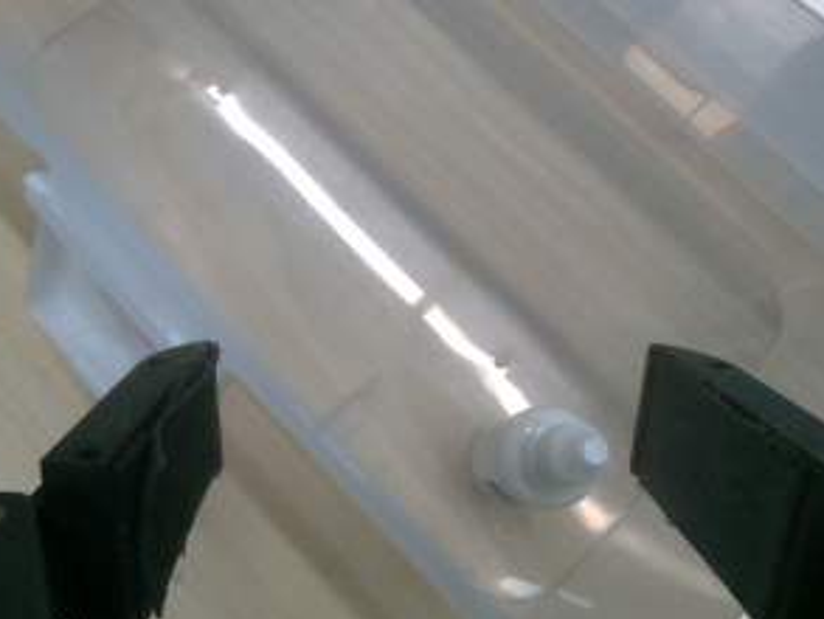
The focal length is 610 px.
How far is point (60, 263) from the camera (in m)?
0.178
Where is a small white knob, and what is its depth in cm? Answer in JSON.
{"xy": [538, 457], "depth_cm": 16.4}
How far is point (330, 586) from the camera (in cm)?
22.0
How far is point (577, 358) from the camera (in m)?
0.241
